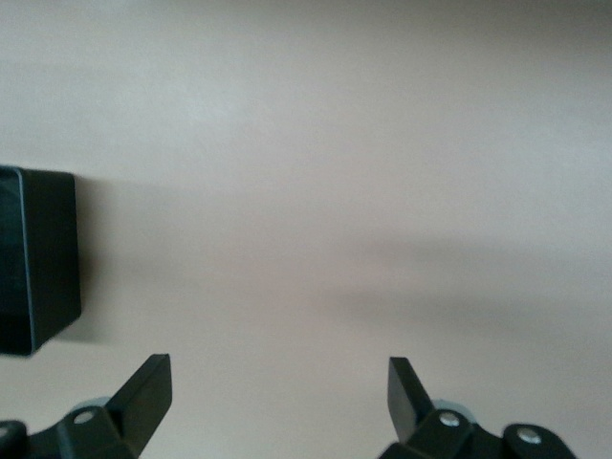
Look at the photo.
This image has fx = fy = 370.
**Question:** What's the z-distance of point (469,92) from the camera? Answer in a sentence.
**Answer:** It's about 47.2 centimetres away.

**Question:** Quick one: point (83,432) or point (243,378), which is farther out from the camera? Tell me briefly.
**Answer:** point (243,378)

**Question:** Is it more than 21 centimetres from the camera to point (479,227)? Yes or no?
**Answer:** yes

